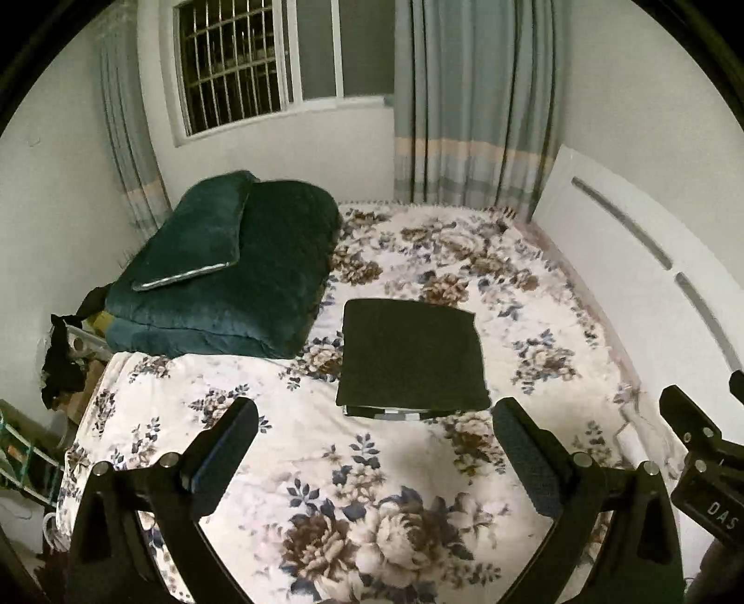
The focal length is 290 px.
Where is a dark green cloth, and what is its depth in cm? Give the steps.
Position in the image: (409, 355)
Opposite edges: (343, 357), (482, 361)
Size in the image = √((482 − 343)² + (361 − 357)²) = 139 px
True size ≈ 32.3 cm
Distance from the camera = focal length × true size ÷ size in the image = 290 × 32.3 ÷ 139 = 67.4 cm
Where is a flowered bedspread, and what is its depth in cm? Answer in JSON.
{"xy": [337, 506], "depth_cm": 50.5}
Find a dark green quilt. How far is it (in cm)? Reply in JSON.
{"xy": [256, 307], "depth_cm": 72.9}
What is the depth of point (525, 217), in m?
1.56
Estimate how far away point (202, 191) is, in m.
1.01
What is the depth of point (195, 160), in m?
1.44
